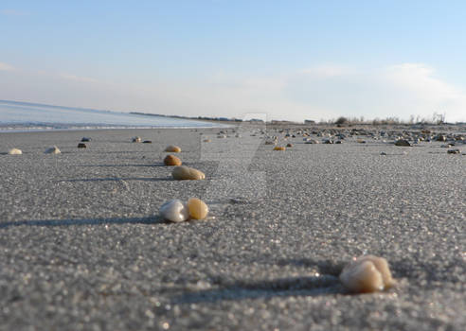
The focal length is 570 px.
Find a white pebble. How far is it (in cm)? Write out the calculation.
Position in the image: (174, 211)
Endpoints: (160, 208), (188, 214)
Size in pixels = √((188 - 160)² + (214 - 208)²) = 29 px
True size ≈ 1.9 cm
Depth = focal length · true size / size in pixels = 570 · 1.9 / 29 = 37.3 cm
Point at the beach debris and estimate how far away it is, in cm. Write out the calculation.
Position in the image: (367, 274)
Endpoints: (340, 276), (390, 273)
Size in pixels = √((390 - 340)² + (276 - 273)²) = 50 px
True size ≈ 2.4 cm
Depth = focal length · true size / size in pixels = 570 · 2.4 / 50 = 27.4 cm
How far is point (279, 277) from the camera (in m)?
0.28
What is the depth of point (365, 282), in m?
0.27
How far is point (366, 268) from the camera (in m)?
0.27
